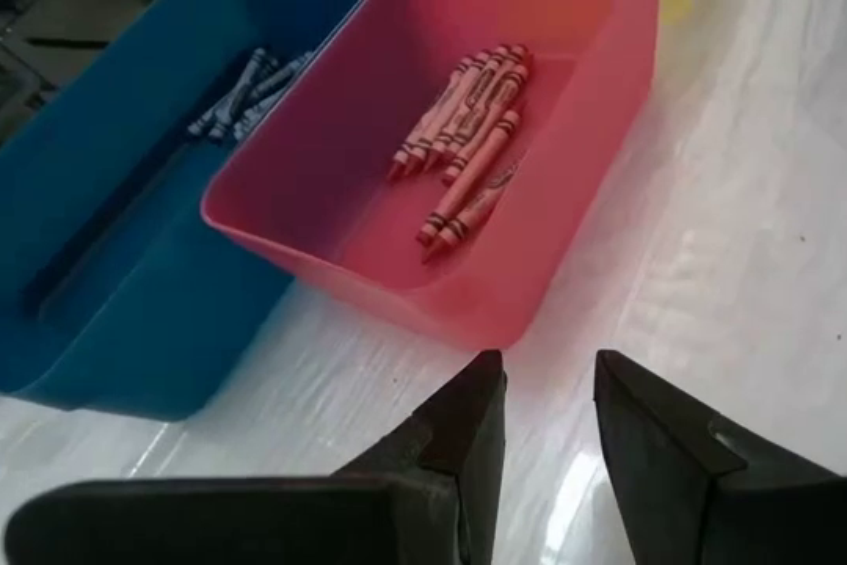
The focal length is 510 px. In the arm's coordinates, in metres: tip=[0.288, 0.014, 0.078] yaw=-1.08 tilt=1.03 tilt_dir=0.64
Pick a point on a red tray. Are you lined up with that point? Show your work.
Red tray: at (325, 236)
Spot straight below the gripper: (589, 481)
Error right in the picture ~ -0.112 m
Error up in the picture ~ 0.120 m
Picture right, in the arm's axes = (cos(yaw), sin(yaw)) = (cos(-1.08), sin(-1.08)) = (0.471, -0.882)
Picture up, in the arm's axes = (-sin(yaw), cos(yaw)) = (0.882, 0.471)
Move = error right * picture right + error up * picture up = -0.112 * (0.471, -0.882) + 0.120 * (0.882, 0.471) = (0.053, 0.155) m
New position = tip + move = (0.288, 0.014) + (0.053, 0.155) = (0.341, 0.169) m
Length of the move = sqrt(0.053**2 + 0.155**2) = 0.164 m
Lined up (within 0.02 m)? 0.164 >= 0.02, so no
